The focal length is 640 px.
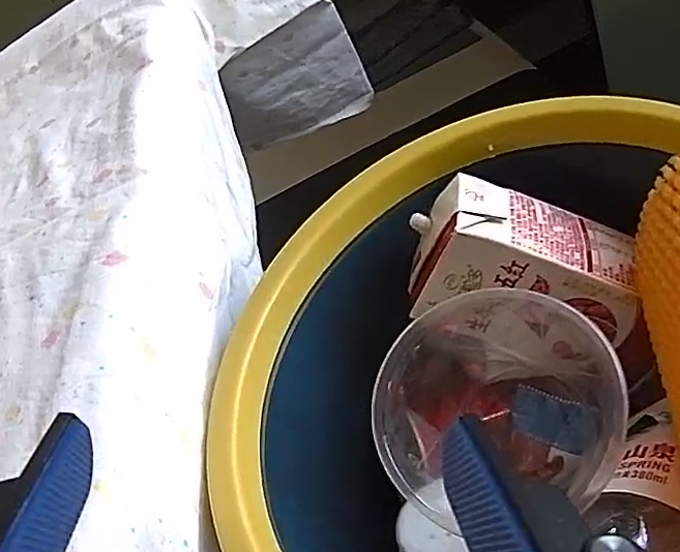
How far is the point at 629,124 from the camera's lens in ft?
0.736

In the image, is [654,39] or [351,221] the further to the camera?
[654,39]

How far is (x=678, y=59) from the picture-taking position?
0.661 metres

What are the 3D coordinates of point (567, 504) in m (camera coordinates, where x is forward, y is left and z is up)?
(0.089, -0.036, -0.035)

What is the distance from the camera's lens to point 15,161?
1.057 feet

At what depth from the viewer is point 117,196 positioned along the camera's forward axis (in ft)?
0.802

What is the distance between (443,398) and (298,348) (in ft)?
0.215

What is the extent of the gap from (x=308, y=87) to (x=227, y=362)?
1.179ft

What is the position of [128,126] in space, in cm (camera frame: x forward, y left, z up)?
(27.6, 9.6, 6.9)

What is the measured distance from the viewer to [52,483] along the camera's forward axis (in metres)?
0.093

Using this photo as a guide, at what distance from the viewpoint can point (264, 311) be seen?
9.27 inches

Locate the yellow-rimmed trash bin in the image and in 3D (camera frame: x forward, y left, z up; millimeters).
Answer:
(273, 335), at (236, 24, -22)

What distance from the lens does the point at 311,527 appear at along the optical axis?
0.213 meters

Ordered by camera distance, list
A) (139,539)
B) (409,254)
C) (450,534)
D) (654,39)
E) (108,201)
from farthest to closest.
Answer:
(654,39) → (409,254) → (108,201) → (450,534) → (139,539)

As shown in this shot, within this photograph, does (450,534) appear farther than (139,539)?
Yes

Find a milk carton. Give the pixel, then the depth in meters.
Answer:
(522,242), 0.219 meters

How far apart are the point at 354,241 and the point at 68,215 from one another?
12.1 centimetres

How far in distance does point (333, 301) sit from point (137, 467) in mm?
112

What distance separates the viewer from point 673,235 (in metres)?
0.187

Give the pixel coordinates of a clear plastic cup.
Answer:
(491, 376)
